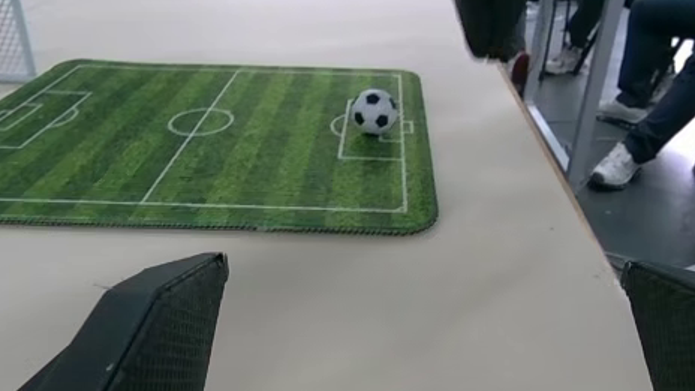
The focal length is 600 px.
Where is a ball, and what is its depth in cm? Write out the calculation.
Location: (375, 114)
Edges: (358, 96), (390, 128)
Size in pixels = sqrt((390 - 358)^2 + (128 - 96)^2) = 45 px
Actual size: about 2.2 cm
Depth = focal length * actual size / size in pixels = 600 * 2.2 / 45 = 29.3 cm
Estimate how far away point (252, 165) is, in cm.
26.4
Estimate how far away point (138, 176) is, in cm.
25.3
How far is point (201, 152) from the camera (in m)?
0.27
